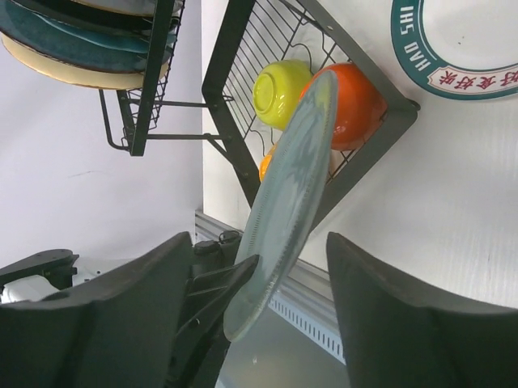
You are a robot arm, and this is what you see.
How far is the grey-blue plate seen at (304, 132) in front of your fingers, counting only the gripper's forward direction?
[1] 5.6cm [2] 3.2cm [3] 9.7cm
[3] 9.7cm
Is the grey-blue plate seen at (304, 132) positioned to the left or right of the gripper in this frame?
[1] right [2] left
[1] right
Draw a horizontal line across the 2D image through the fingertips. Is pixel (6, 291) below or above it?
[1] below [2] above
[1] below
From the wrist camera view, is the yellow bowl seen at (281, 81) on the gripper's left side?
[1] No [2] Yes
[1] No
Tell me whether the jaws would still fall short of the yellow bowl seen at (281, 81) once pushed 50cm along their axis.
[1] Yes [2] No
[2] No
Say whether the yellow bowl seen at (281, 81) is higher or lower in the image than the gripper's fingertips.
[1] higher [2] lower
[1] higher
